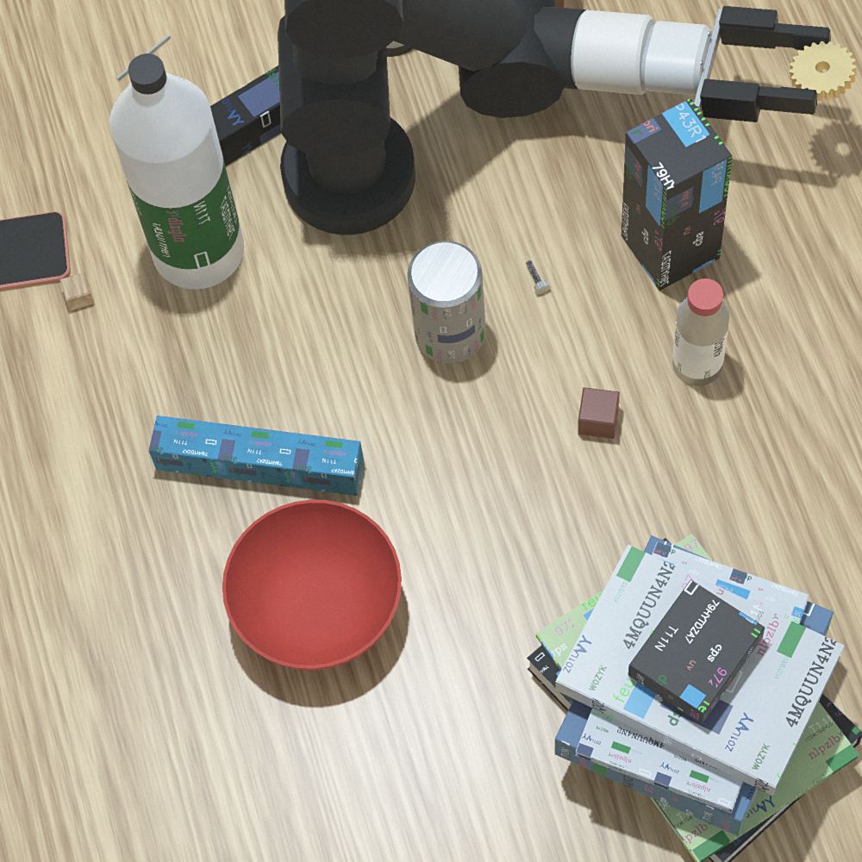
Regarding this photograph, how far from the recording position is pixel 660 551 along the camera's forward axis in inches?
80.00

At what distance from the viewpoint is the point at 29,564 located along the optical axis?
2.16 metres

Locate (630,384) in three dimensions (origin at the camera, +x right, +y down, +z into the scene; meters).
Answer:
(0.182, -0.042, 2.203)

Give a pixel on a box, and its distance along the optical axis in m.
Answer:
[675,193], 2.083 m

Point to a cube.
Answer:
[598, 413]

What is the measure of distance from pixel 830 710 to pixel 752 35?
2.048 feet

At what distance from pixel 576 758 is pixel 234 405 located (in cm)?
47.1

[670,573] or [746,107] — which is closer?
[670,573]

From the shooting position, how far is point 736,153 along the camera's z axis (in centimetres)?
229.7

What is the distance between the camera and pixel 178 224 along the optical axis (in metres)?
2.15

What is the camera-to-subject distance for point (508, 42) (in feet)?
7.18

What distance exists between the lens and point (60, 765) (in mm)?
2083

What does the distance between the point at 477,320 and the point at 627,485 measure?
0.655ft

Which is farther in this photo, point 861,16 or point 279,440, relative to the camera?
point 861,16

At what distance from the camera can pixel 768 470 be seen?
7.094 ft

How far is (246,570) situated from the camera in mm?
2117

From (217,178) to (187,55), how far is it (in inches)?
11.33

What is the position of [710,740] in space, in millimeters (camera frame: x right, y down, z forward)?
(224, 248, 1938)

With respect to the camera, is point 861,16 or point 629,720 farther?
point 861,16
